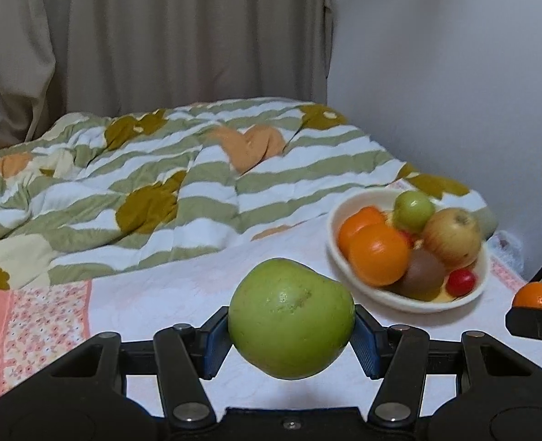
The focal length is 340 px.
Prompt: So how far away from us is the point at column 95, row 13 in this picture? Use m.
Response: About 0.946 metres

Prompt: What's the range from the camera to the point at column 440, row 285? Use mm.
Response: About 317 millimetres

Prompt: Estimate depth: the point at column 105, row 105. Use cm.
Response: About 120.5 centimetres

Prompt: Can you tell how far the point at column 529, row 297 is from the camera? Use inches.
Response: About 6.4 inches

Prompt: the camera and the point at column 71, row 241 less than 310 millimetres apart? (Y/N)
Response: N

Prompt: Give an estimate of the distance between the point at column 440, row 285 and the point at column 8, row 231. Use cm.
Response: About 88.3 centimetres

